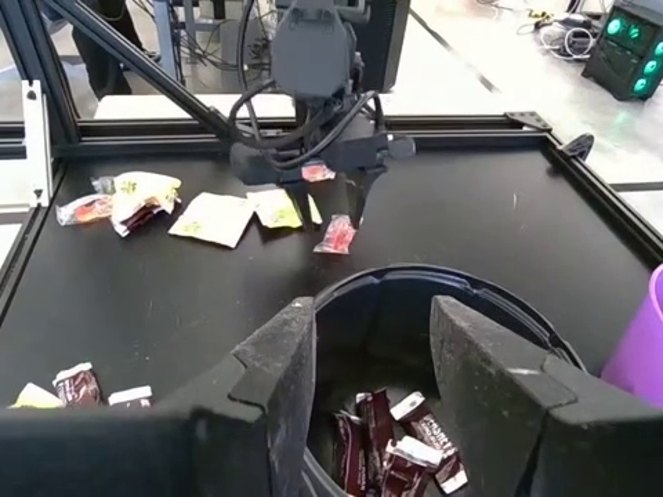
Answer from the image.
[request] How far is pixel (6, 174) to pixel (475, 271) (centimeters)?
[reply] Roughly 59.7 cm.
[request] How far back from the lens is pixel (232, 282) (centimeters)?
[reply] Roughly 46.6 cm.
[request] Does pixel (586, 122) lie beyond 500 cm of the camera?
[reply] No.
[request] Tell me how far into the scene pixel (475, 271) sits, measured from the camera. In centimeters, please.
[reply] Roughly 51.0 cm.
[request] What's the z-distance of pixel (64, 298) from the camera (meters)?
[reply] Roughly 0.431 m.
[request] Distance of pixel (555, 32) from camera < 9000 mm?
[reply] Yes.
